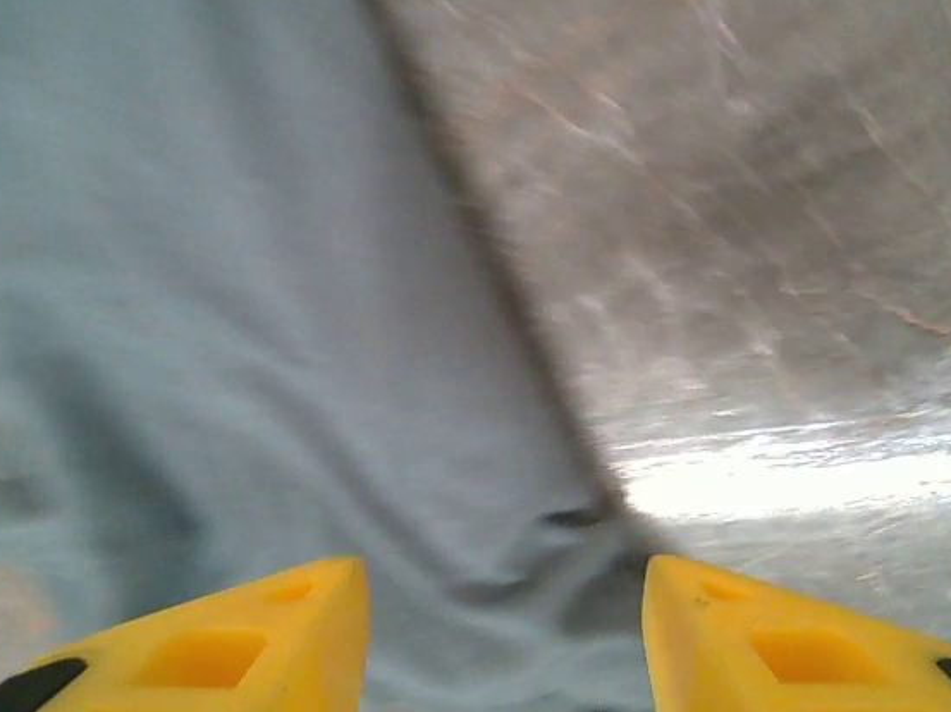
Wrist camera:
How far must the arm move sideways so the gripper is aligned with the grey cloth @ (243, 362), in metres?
0.072 m to the left.
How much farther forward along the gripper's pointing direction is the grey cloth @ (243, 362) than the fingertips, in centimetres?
9.3 cm.
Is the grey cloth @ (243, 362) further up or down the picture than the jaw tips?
Up.
